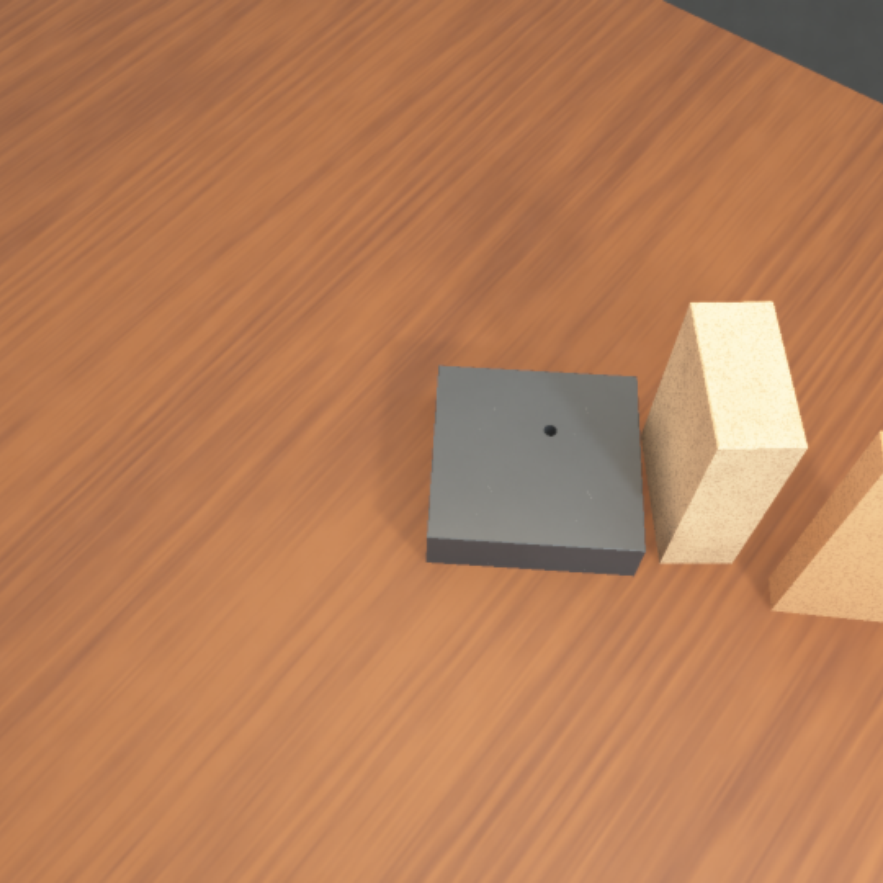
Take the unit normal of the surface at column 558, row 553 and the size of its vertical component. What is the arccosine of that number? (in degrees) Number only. 89
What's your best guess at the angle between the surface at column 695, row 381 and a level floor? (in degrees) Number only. 90
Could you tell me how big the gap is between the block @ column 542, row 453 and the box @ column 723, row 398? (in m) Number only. 0.007
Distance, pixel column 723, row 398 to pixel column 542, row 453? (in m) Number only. 0.124
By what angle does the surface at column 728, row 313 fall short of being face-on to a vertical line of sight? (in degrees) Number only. 0
